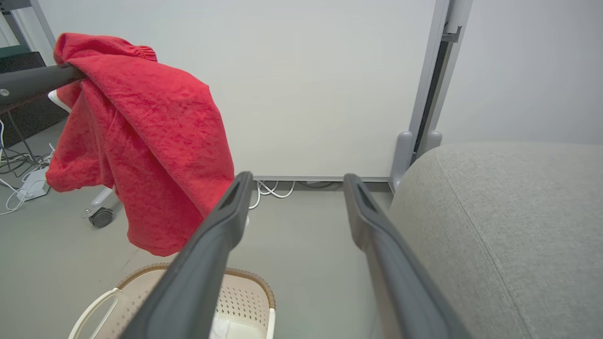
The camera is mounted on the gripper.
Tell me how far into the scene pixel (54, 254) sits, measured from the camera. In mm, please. ~645 mm
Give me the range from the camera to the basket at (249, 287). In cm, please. ~41.8 cm
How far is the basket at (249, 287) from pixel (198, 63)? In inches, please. ~21.5 in
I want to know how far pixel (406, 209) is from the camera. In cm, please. ~38.2 cm
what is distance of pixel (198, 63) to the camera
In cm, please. ~59.1 cm
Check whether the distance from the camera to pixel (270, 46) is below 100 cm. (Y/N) Y
